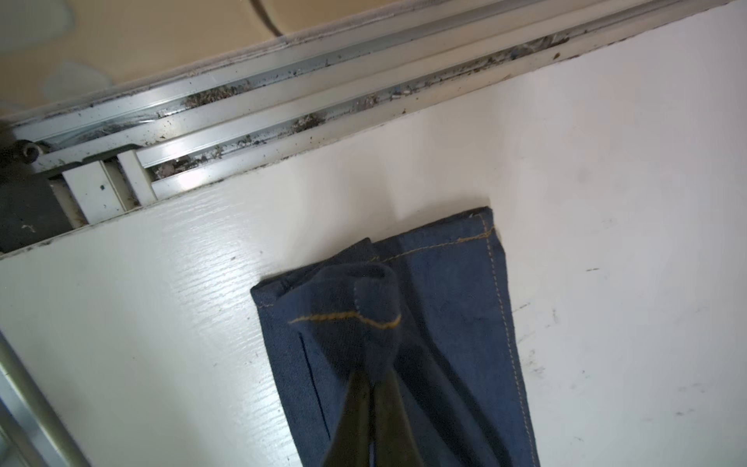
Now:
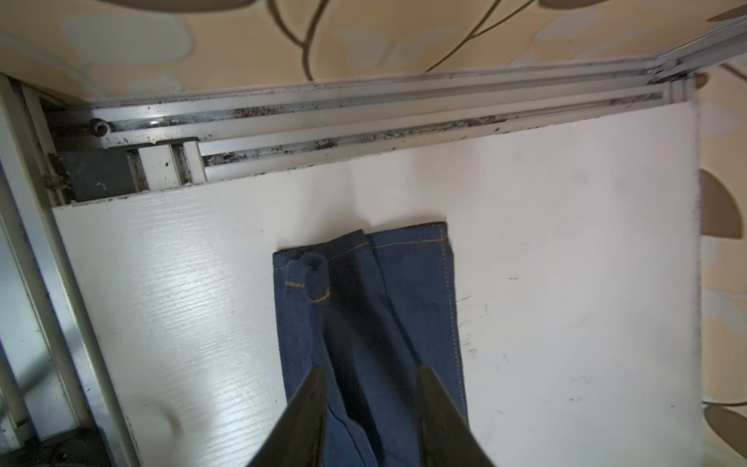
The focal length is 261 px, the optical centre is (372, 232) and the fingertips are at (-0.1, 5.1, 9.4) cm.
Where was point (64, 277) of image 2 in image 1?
[1, 353]
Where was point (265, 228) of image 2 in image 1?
[237, 254]
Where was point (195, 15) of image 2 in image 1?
out of view
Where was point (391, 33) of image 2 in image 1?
out of view
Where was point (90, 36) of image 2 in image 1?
out of view
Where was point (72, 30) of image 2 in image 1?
out of view
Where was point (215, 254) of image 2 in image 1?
[180, 296]
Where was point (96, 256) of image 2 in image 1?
[32, 321]
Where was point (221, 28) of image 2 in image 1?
out of view
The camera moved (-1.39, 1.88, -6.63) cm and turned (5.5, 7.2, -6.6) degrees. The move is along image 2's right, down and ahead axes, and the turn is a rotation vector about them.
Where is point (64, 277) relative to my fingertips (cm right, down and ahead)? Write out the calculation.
Match in image 1: (1, 353)
Lens distortion: small
Corrected for the turn = (1, 353) rotated by (-5.5, -7.2, 6.6) degrees = (-164, 359)
Parallax in x = -164 - 64 = -228 px
Pixels from centre = -164 - 372 = -536 px
Depth = (focal length * move right - pixels from centre * move ahead) / parallax = (261 * (-1.39) - (-536) * (-6.63)) / (-228) = (-362.79 - 3553.68) / (-228) = -3916.47 / (-228) = 17.2 cm
Right of the camera ~ -20.4 cm
Down from the camera ~ 2.7 cm
Offset = (right, down, depth) - fingertips = (-20.4, 2.7, 17.2) - (-0.1, 5.1, 9.4) = (-20.3, -2.4, 7.8) cm
Between the fingers? no
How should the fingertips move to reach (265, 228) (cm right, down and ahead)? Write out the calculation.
Match in image 1: (237, 254)
Lens distortion: small
Corrected for the turn = (237, 254) rotated by (-5.5, -7.2, 6.6) degrees = (187, 263)
Parallax in x = 187 - 265 = -78 px
Pixels from centre = 187 - 372 = -185 px
Depth = (focal length * move right - pixels from centre * move ahead) / parallax = (261 * (-1.39) - (-185) * (-6.63)) / (-78) = (-362.79 - 1226.55) / (-78) = -1589.34 / (-78) = 20.4 cm
Right of the camera = (x - centre x) * depth / focal length = (265 - 372) * 20.4 / 261 = -8.4 cm
Down from the camera = (y - centre y) * depth / focal length = (228 - 232) * 20.4 / 261 = -0.3 cm
Offset = (right, down, depth) - fingertips = (-8.4, -0.3, 20.4) - (-0.1, 5.1, 9.4) = (-8.3, -5.4, 11.0) cm
Between the fingers? no
